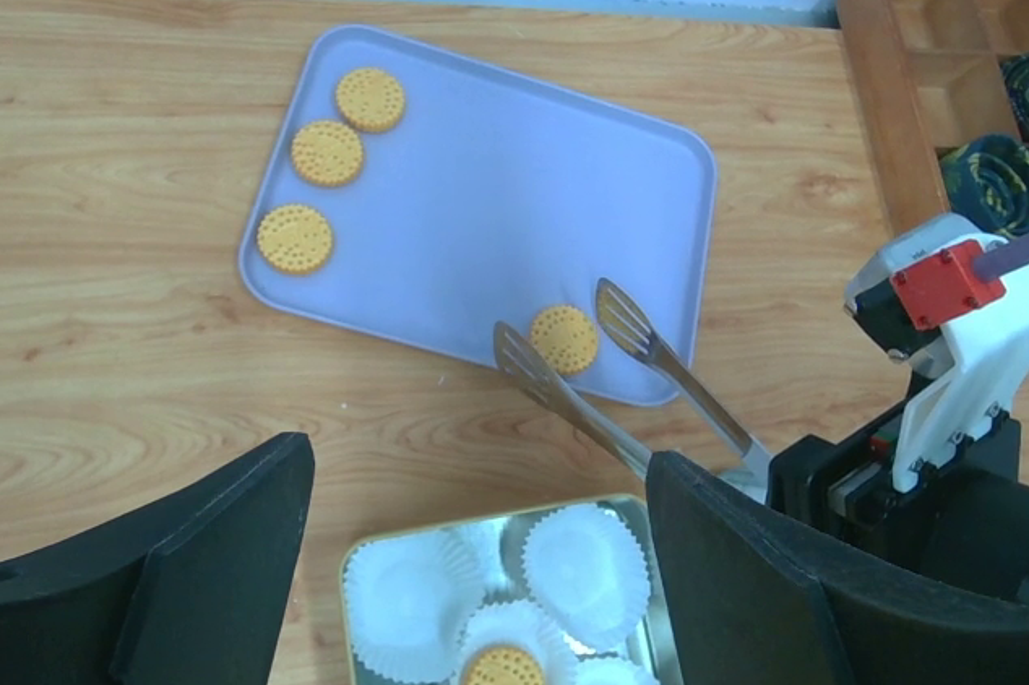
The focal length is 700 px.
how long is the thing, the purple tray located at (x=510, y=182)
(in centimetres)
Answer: It measures roughly 31.4 centimetres.
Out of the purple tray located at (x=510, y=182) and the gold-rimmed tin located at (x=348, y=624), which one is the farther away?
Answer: The farther one is the purple tray.
